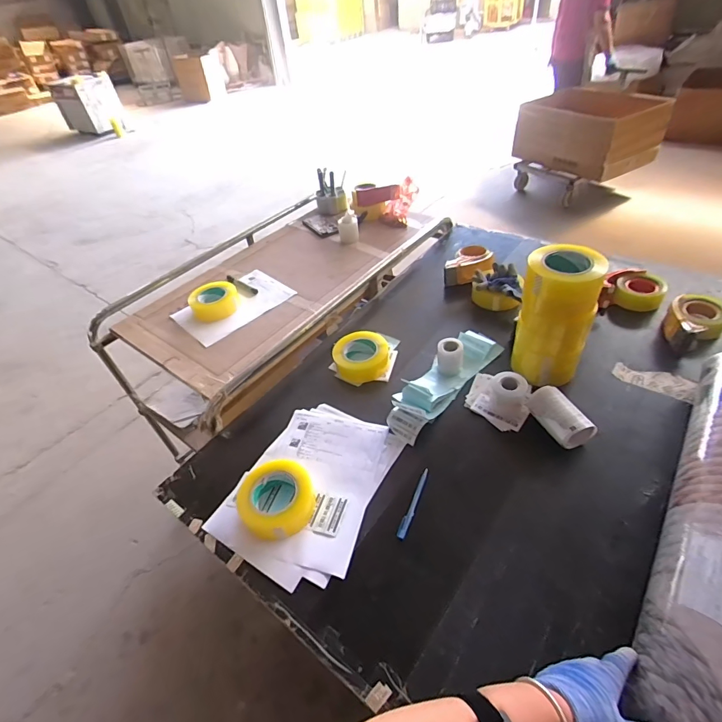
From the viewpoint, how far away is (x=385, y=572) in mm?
630

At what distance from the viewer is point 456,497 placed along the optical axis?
71.4cm

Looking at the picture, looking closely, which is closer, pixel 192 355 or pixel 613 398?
pixel 613 398

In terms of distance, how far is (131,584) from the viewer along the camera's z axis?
5.324 feet

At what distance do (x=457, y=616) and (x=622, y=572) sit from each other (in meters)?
0.25

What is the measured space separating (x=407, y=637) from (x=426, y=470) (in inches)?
10.57

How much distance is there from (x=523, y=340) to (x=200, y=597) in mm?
1475

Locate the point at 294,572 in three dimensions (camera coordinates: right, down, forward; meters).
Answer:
(-0.106, 0.337, 0.649)

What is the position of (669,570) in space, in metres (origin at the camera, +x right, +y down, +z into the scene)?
(0.393, 0.267, 0.519)

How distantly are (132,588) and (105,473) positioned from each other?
607 mm

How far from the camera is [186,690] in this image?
1313mm

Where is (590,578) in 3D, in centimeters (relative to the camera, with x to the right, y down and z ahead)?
(33.0, 31.2, 58.4)

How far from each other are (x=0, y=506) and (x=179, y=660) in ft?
4.25

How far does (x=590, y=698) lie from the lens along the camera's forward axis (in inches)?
15.49

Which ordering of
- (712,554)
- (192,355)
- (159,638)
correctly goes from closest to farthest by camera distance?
(712,554)
(192,355)
(159,638)

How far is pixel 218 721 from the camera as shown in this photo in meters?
1.20

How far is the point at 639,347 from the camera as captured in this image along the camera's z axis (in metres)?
0.94

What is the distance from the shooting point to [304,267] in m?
1.34

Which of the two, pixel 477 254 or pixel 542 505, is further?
pixel 477 254

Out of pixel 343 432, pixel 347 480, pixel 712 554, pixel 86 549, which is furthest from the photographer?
pixel 86 549

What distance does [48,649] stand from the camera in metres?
1.46

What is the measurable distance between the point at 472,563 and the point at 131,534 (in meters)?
1.74
